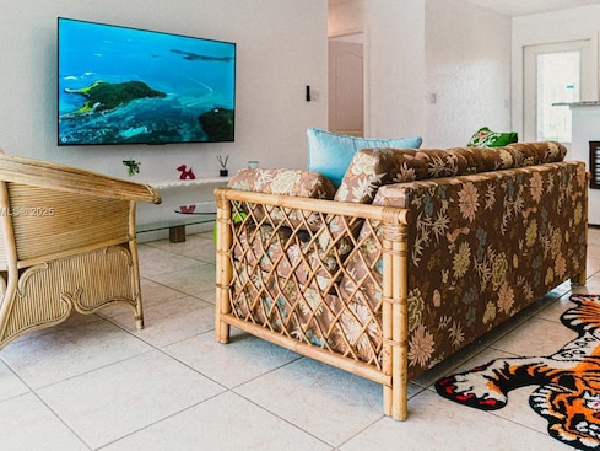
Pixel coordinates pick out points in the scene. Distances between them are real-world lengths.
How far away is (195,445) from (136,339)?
88 centimetres

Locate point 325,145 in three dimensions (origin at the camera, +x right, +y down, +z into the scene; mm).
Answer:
(97, -304, 2007)

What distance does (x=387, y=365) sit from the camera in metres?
1.61

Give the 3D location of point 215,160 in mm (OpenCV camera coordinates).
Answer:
(-755, -579, 4680)

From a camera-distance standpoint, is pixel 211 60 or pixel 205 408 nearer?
pixel 205 408

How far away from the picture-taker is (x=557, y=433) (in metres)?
1.52

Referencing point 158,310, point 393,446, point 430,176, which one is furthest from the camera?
point 158,310

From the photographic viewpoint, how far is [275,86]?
16.7ft

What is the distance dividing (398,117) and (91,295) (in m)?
4.75

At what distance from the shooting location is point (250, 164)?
3.78 meters

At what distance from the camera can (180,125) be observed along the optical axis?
168 inches

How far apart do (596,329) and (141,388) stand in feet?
6.19

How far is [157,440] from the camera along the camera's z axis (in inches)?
58.3

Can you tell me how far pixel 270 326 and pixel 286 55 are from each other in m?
3.77

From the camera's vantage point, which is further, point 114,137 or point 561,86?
point 561,86

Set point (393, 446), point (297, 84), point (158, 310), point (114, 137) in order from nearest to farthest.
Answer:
1. point (393, 446)
2. point (158, 310)
3. point (114, 137)
4. point (297, 84)

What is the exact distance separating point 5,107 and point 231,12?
212cm

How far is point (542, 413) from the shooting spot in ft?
5.33

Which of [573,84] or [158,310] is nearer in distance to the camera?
[158,310]

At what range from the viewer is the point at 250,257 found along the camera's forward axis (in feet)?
6.64

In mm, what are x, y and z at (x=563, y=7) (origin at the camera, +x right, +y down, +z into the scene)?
(3551, -2927, 7128)

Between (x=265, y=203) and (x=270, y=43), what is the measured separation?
352 centimetres

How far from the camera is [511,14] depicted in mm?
7412
